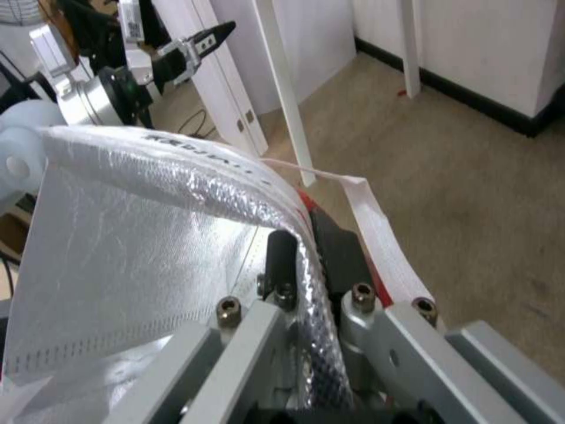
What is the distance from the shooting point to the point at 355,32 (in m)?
1.476

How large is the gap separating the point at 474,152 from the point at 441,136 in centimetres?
12.2

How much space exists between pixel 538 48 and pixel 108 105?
1.011m

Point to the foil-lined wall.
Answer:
(176, 194)

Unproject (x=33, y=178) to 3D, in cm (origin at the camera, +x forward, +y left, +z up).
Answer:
(35.0, 31.0, 3.5)

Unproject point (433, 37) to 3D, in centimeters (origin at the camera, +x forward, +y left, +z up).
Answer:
(103.7, -55.6, 49.4)

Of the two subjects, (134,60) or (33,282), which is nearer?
(33,282)

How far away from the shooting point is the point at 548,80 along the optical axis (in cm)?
78.9

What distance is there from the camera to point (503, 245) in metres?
0.745

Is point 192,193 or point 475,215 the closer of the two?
point 192,193

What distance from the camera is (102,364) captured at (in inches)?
6.88

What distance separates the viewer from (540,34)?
0.731m

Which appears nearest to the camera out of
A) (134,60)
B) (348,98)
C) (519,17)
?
(134,60)

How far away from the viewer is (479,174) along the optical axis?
87.7 centimetres

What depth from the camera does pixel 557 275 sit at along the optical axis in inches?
26.23

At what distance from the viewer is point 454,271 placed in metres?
0.762

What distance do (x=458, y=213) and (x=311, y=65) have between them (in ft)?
2.943

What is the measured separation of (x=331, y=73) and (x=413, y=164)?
0.686 m

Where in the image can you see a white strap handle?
(376, 229)
